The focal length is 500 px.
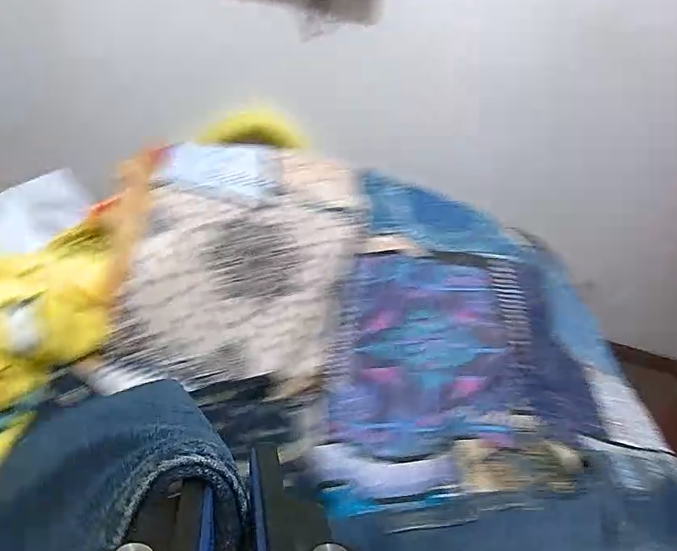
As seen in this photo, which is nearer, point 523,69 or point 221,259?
point 221,259

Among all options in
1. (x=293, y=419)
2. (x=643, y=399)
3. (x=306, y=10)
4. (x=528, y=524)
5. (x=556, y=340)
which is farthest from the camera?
(x=643, y=399)

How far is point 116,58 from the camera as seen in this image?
1.159 meters

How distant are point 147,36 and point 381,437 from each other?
1188 millimetres

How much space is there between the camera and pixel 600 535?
0.320 metres

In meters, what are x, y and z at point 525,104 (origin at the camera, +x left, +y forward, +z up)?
(-0.576, 1.360, 0.513)

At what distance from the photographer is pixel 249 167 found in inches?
23.09

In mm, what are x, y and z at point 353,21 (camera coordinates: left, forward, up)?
(-70, 1203, 671)

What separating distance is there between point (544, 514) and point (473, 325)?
0.248 m

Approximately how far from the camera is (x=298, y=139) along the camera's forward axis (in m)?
1.348

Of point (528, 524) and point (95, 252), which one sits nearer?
point (528, 524)

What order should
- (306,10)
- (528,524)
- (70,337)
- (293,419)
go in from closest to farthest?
(528,524) < (70,337) < (293,419) < (306,10)

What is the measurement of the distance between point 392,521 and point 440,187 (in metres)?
1.295

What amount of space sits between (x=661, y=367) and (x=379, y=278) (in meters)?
2.100

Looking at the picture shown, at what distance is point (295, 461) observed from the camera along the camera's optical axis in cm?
36.3

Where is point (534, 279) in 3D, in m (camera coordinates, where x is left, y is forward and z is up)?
(-0.276, 0.661, 0.001)

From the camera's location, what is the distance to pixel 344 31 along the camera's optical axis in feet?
3.986

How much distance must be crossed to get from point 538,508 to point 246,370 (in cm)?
28.0

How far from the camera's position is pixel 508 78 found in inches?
51.84

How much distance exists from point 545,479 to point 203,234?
37.9cm

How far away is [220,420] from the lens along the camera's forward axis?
367 millimetres

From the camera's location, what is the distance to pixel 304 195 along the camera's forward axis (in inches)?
23.13

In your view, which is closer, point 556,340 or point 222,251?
point 222,251
